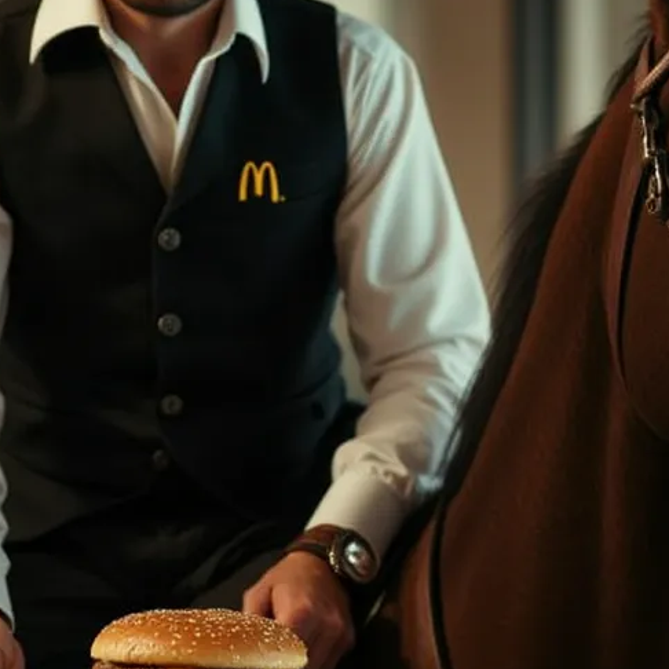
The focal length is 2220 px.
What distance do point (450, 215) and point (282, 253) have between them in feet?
0.77

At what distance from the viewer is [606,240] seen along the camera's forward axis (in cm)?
226

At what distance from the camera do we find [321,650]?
2251 millimetres

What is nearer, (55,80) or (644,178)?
(644,178)

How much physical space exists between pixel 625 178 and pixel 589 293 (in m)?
0.14

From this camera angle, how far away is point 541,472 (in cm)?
222

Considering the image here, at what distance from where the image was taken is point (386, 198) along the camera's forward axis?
8.70 ft

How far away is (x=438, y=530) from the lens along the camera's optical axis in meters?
2.33

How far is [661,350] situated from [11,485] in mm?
919

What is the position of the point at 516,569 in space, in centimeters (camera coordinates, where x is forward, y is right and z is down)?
(221, 18, 23)

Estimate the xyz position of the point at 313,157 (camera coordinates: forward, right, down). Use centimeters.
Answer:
(262, -3, -21)

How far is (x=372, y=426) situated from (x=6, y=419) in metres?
0.46

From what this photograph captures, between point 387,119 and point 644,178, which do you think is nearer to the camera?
point 644,178

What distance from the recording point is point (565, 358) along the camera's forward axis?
226 centimetres

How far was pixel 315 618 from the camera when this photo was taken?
223 cm

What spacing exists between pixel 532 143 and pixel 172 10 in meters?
8.44

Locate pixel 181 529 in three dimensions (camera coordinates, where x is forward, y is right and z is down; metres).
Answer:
(2.58, -0.18, 0.23)

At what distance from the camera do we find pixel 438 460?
256cm

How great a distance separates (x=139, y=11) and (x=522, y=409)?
0.64 metres

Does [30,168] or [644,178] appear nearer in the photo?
[644,178]

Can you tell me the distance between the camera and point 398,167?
267cm
